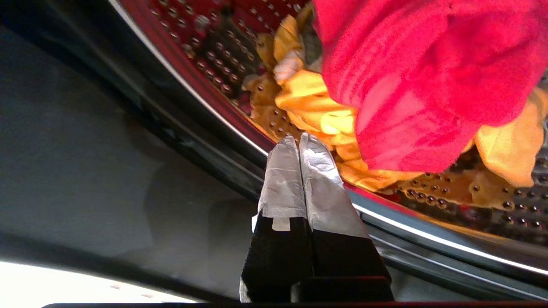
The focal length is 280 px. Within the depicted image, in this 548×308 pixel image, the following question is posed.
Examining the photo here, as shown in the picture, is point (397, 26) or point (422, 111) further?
point (422, 111)

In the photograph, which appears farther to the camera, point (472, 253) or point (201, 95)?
point (472, 253)

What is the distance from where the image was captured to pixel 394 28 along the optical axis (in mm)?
164

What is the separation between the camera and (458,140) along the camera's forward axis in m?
0.220

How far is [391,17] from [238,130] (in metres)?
0.115

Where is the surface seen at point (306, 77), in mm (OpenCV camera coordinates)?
(27, -70, 247)

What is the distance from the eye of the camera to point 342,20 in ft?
0.620

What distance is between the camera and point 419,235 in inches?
8.39

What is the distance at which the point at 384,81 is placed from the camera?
0.202 meters

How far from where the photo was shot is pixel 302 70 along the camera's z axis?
252mm

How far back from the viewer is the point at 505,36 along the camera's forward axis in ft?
0.560

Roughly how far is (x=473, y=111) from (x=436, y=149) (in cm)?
4.7

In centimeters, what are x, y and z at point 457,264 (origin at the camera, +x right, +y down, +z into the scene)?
(13.5, 8.1, 20.5)

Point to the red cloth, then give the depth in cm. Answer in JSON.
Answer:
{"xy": [419, 76], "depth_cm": 19.5}

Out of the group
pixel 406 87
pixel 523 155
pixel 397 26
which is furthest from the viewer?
pixel 523 155

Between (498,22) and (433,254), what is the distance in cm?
16.3

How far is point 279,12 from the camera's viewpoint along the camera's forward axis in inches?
12.16

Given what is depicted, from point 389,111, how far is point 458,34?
0.211 feet
